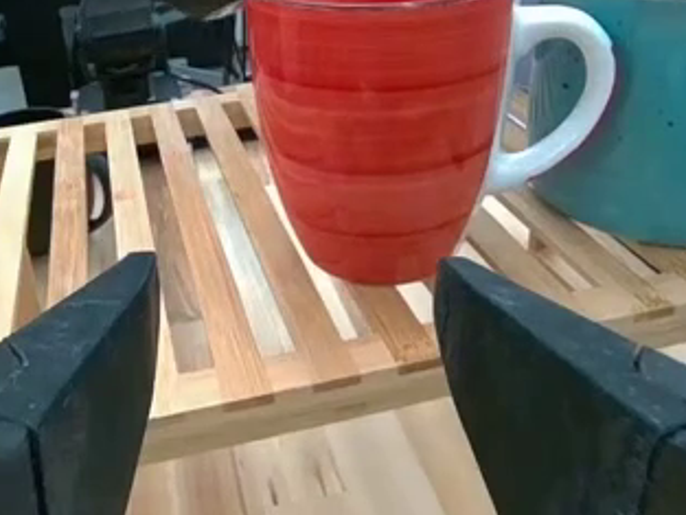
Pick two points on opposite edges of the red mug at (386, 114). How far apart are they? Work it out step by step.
Real size ≈ 12.0 cm
Endpoints: (261, 130), (609, 86)
Size in the image = √((609 - 261)² + (130 - 86)²) = 351 px
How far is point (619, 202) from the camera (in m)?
0.27
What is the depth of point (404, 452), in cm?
42.3
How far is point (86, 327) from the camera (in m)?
0.08
